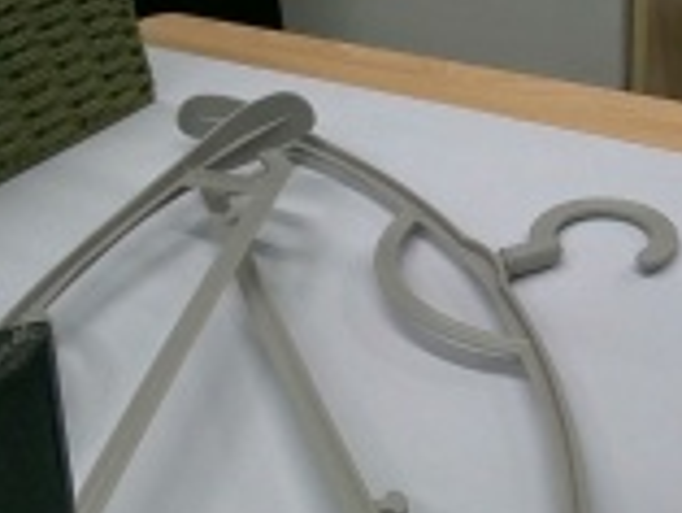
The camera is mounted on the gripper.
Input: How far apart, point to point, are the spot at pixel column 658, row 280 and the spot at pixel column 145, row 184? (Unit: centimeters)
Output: About 27.7 centimeters.
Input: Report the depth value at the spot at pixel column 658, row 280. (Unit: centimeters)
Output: About 38.5 centimeters.
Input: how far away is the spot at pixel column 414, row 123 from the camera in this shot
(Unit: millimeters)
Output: About 536 millimeters.
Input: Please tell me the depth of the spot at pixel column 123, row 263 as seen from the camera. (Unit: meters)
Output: About 0.457 meters.
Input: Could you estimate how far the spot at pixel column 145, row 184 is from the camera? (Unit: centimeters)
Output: About 52.1 centimeters.
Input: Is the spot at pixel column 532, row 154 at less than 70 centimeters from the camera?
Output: Yes.
